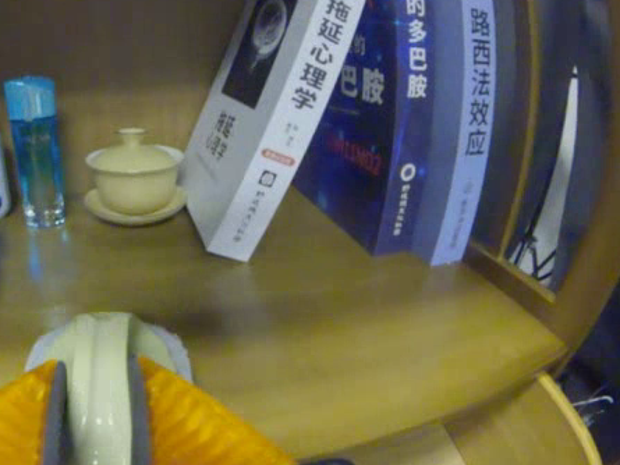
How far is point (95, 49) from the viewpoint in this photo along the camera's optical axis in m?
0.356

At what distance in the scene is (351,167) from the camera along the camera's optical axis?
1.194ft

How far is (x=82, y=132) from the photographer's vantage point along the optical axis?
0.385 meters

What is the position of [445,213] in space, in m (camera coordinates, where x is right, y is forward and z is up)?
(0.100, 0.322, 0.012)

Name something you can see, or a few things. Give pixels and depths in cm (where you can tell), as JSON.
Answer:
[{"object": "clear blue bottle", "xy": [34, 149]}, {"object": "pale cream ceramic cup", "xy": [99, 391], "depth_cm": 11.3}, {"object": "saucer", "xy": [130, 220], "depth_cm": 33.2}, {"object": "wooden desk", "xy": [353, 350], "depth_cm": 24.6}]

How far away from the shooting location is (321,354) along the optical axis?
9.47 inches

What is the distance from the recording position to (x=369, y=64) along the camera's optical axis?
0.310 m

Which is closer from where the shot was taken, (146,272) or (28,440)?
(28,440)

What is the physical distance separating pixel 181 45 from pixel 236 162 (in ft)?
0.593

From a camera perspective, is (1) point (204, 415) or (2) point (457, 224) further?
(2) point (457, 224)

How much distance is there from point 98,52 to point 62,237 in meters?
0.206

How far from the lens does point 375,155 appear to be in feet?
1.085

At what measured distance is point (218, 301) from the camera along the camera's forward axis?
271 mm

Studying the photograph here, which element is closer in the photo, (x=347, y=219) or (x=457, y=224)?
(x=457, y=224)

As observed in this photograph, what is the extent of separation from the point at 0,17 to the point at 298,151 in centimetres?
30.7

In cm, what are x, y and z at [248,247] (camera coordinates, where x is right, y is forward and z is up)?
(-4.2, 31.7, -1.1)

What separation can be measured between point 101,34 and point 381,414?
1.342 feet

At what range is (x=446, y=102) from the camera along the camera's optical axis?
295 mm
